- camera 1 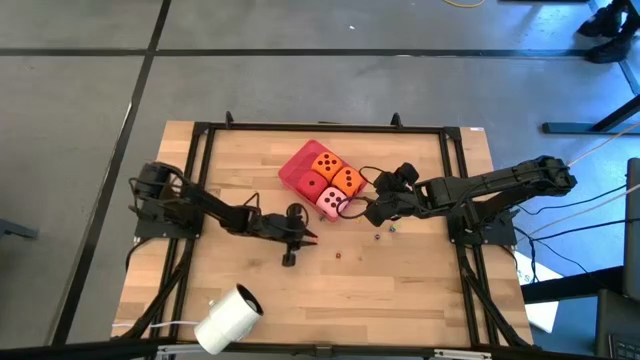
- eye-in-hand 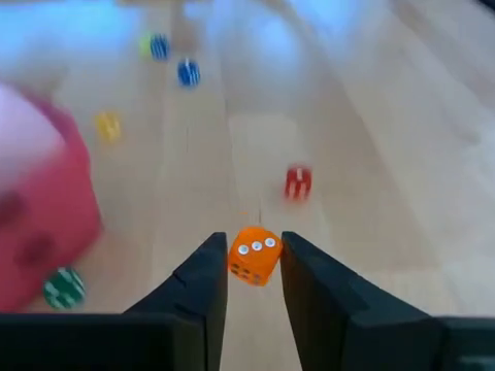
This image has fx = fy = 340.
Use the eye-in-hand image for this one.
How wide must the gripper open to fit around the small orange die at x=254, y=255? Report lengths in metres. 0.014 m
